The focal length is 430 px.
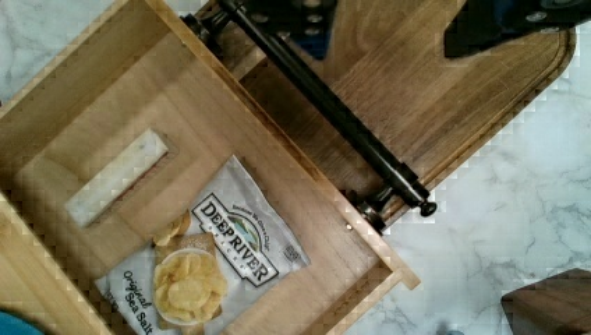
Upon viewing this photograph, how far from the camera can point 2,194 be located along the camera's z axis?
385 mm

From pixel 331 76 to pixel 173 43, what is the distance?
0.569 ft

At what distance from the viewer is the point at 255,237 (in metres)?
0.409

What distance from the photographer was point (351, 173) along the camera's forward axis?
0.449 meters

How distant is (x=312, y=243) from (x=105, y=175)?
0.215m

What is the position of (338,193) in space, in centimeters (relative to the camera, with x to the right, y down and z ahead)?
(2.9, 2.5, 35.4)

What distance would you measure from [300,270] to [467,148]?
0.210 metres

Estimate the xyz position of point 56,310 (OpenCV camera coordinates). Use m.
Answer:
(-0.203, 0.122, 0.355)

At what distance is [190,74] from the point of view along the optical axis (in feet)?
1.513

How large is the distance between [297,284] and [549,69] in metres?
0.335

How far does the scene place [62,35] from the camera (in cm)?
50.4

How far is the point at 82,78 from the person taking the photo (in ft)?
1.408

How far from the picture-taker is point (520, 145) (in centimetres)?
44.6

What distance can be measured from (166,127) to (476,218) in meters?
0.338

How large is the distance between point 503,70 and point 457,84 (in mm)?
47

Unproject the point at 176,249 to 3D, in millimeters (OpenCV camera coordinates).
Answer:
(-120, 82, 410)

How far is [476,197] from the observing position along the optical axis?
1.469 feet

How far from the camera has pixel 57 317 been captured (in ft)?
1.163
